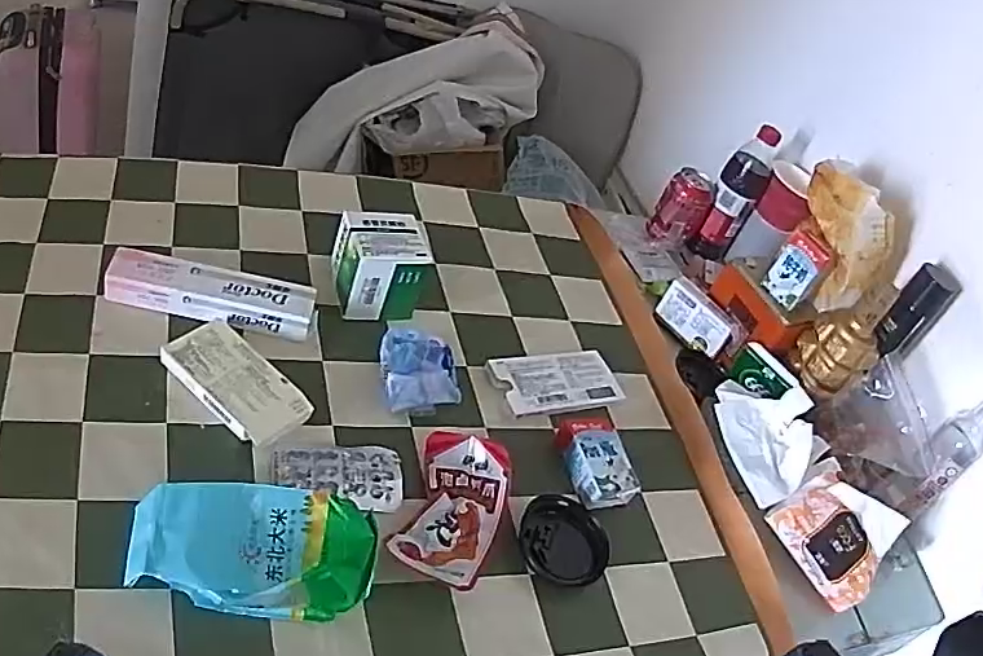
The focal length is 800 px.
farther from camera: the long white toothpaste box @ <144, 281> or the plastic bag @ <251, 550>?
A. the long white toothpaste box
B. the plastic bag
A. the long white toothpaste box
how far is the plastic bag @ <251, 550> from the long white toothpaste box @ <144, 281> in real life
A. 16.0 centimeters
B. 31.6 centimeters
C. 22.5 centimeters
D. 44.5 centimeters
B. 31.6 centimeters
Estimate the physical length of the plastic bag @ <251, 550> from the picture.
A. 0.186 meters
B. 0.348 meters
A. 0.186 meters
